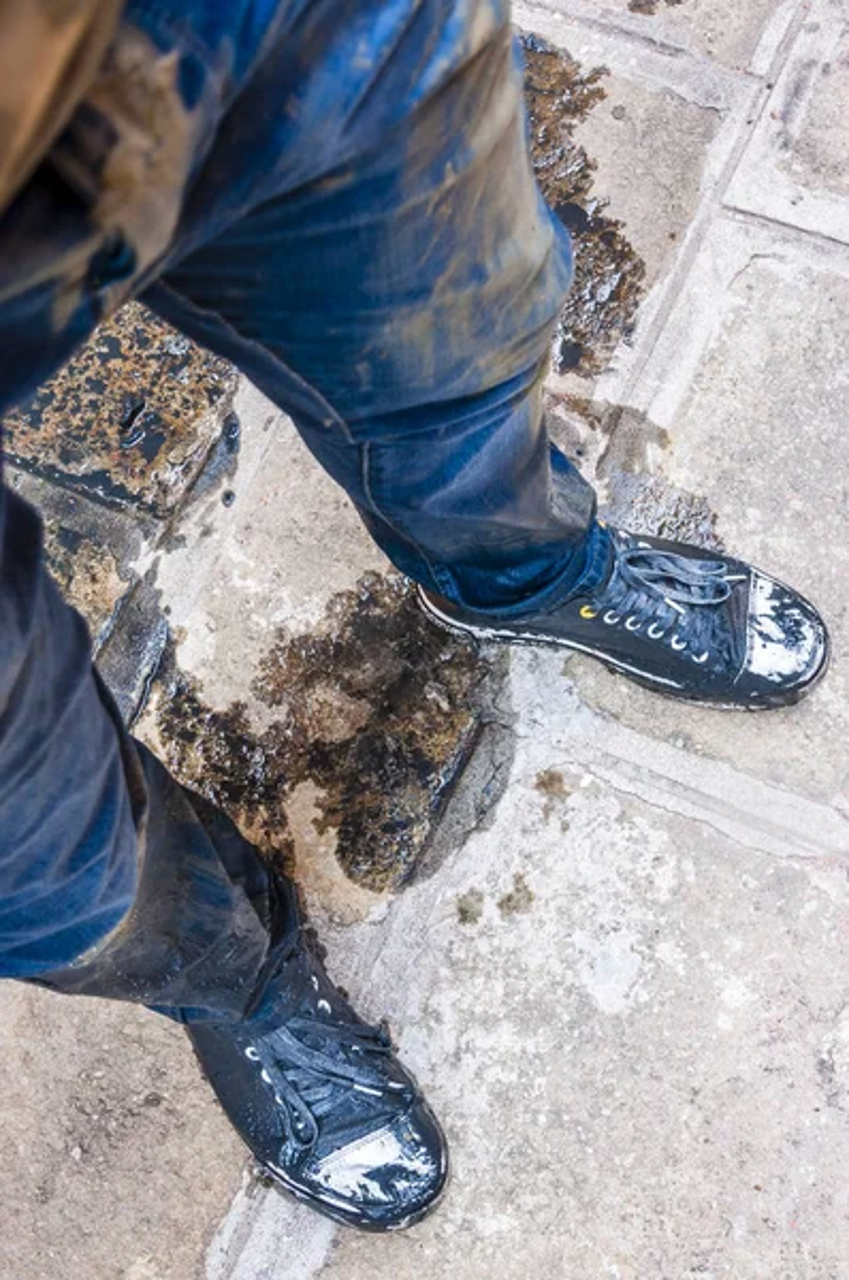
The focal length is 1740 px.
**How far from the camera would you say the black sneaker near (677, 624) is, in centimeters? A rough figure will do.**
120 cm

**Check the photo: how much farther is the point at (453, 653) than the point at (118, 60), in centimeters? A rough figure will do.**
55 cm

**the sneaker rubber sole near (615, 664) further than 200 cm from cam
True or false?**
False

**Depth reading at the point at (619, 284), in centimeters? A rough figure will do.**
132 cm

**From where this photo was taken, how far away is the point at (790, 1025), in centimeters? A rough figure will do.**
116 cm

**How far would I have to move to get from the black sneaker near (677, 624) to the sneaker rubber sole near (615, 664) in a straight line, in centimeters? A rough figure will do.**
6 cm

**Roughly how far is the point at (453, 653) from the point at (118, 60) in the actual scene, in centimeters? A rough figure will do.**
62 cm

